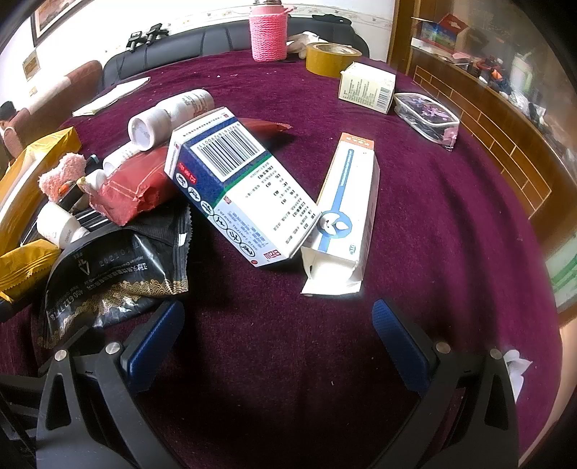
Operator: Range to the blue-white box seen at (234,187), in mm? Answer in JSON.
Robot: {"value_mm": 89}
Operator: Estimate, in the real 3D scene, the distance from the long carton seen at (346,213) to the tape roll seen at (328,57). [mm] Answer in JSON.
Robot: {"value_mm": 341}
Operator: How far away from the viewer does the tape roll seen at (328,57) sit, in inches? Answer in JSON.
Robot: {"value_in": 11.1}
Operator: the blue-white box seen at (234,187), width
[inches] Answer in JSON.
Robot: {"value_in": 1.8}
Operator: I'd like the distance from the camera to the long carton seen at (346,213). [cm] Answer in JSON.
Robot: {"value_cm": 11.9}
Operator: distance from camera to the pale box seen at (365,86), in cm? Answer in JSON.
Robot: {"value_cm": 21.7}
